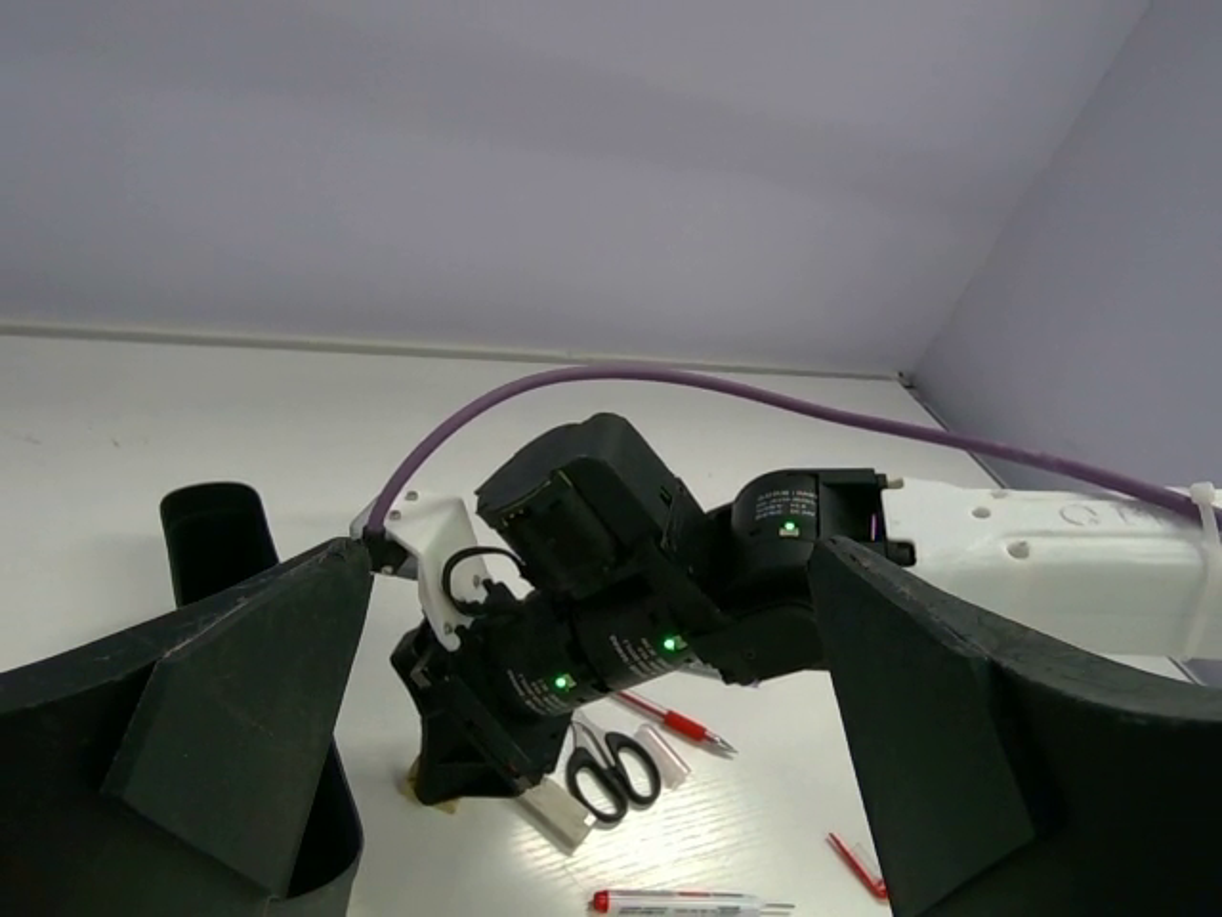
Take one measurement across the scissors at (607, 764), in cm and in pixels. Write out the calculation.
Real size ≈ 5.3 cm
Edges: (575, 797), (633, 739)
Apparent size = sqrt((633 - 575)^2 + (797 - 739)^2) = 82 px
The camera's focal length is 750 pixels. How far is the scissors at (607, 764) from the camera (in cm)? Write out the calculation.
Depth = focal length * real size / apparent size = 750 * 5.3 / 82 = 48.5 cm
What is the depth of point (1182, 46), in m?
0.773
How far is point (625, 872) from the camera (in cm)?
42.8
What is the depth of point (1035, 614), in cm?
27.8
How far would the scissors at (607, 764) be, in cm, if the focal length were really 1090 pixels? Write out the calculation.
Depth = focal length * real size / apparent size = 1090 * 5.3 / 82 = 70.5 cm
